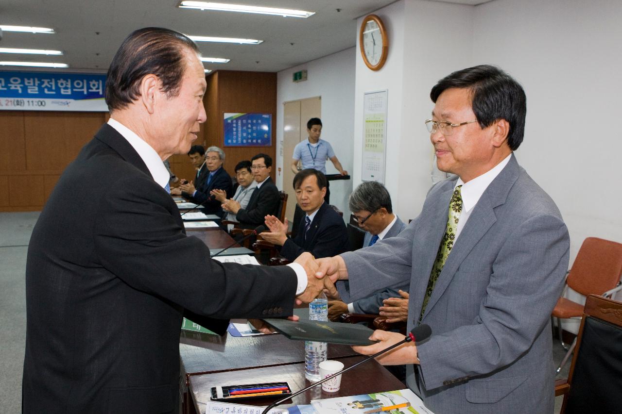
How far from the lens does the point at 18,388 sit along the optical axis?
3105 mm

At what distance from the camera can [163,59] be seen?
3.65 feet

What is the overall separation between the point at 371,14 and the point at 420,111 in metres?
1.17

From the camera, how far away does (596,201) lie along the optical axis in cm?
361

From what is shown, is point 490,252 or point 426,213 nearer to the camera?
point 490,252

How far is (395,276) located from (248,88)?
931 centimetres

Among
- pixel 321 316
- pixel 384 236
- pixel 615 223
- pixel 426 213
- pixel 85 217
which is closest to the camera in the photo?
pixel 85 217

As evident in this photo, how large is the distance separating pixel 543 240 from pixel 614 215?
2.79 m

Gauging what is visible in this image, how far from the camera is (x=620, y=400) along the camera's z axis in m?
1.52

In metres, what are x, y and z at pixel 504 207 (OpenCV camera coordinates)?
(0.50, 0.00, 1.27)

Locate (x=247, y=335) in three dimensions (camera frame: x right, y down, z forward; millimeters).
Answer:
(-260, 521, 2021)

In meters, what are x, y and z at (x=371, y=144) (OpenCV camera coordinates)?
(0.64, -0.65, 5.24)

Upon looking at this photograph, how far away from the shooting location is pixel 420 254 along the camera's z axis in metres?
1.49

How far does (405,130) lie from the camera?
4.79m

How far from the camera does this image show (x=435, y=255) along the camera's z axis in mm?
1424

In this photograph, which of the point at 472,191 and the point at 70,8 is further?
the point at 70,8

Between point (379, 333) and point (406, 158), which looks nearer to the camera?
point (379, 333)

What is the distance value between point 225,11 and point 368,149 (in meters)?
2.18

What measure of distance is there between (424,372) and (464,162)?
0.57m

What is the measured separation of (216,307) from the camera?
1117 millimetres

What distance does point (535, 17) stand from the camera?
410 cm

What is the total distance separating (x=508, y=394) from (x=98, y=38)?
738cm

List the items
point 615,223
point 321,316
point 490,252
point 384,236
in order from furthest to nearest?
point 615,223 > point 384,236 > point 321,316 > point 490,252
